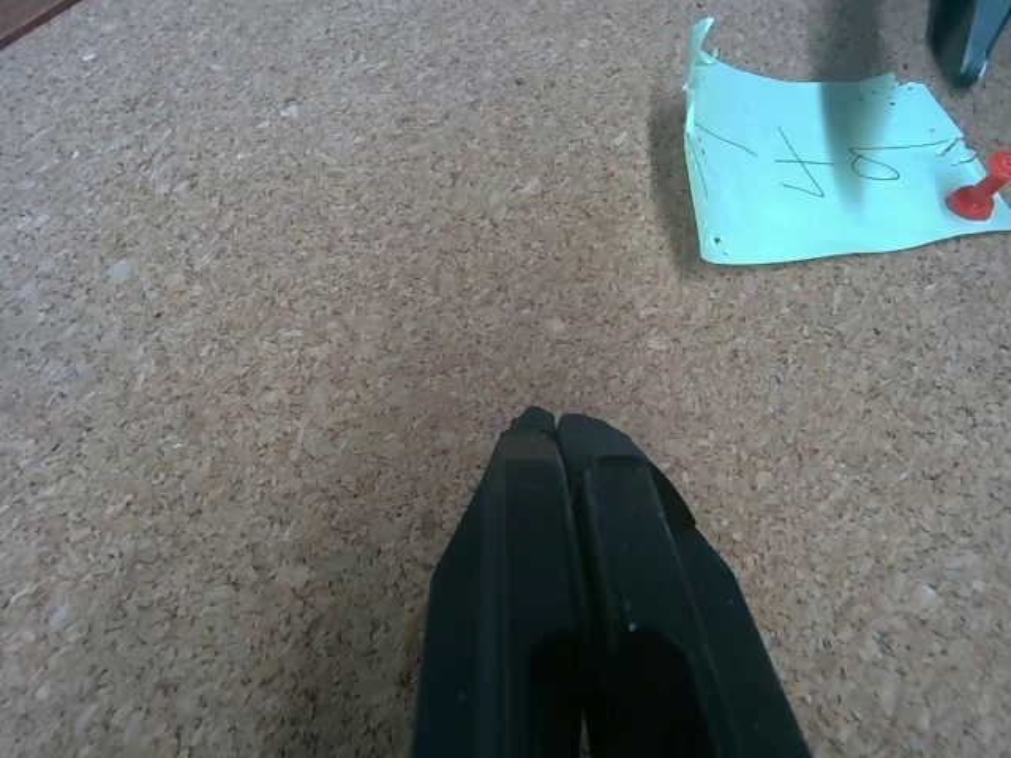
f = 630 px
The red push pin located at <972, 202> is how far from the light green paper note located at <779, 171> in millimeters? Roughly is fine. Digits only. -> 39
